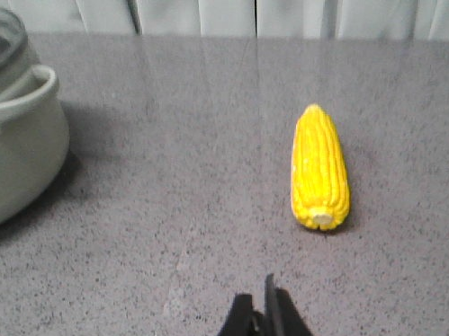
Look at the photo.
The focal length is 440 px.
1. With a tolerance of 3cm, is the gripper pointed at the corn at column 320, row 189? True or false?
False
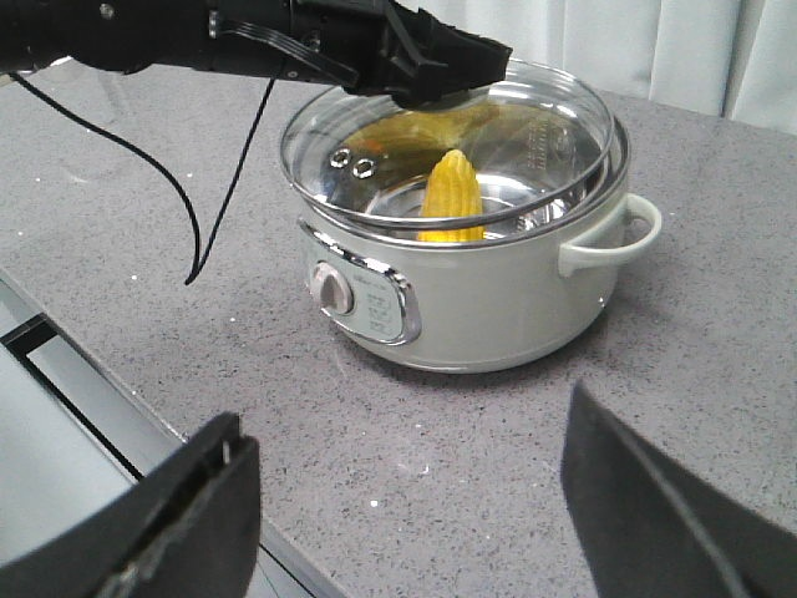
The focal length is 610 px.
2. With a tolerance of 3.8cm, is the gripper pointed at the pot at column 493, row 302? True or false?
False
